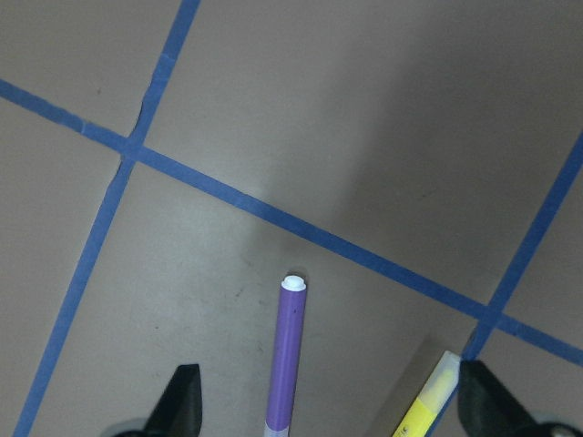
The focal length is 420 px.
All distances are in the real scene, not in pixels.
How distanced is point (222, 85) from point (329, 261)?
0.114 meters

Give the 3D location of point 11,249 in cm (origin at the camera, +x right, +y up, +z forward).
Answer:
(-16.8, -1.9, 24.8)

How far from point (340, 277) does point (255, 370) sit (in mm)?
79

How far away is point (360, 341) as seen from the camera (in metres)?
0.251

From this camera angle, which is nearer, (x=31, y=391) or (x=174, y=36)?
(x=174, y=36)

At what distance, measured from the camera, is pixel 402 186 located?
0.232 m

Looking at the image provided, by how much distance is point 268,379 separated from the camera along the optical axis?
25.9 centimetres

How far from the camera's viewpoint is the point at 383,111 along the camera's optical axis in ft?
0.738

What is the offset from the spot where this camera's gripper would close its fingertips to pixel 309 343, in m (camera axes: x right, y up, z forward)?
(-0.004, -0.017, 0.092)

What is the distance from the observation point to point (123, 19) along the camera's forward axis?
0.222 meters

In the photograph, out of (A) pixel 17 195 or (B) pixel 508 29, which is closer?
(B) pixel 508 29

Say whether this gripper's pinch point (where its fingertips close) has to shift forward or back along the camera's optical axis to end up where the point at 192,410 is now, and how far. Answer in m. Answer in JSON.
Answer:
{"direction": "back", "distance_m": 0.027}

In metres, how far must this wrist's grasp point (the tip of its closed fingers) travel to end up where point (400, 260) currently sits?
0.099

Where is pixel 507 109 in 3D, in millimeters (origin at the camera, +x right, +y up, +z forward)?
(112, 57, 222)

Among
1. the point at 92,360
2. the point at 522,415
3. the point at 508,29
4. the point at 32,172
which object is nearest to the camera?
the point at 522,415

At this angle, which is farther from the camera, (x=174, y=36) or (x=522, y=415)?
(x=174, y=36)

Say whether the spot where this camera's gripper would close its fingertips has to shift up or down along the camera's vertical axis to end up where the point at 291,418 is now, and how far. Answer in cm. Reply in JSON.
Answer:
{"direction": "down", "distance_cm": 6.7}

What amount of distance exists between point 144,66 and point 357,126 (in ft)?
0.390

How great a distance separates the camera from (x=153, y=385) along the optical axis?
26.2 centimetres

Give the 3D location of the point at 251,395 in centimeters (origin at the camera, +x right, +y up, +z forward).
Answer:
(-2.7, -11.0, 26.1)

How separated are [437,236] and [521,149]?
0.209ft

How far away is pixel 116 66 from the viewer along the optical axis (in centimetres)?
22.6

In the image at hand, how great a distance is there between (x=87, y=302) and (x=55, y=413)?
0.269 feet

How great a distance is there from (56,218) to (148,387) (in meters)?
0.117

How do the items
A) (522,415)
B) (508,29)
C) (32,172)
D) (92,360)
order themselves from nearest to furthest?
(522,415) → (508,29) → (32,172) → (92,360)

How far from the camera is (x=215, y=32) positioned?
221 millimetres

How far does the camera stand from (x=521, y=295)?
24.2cm
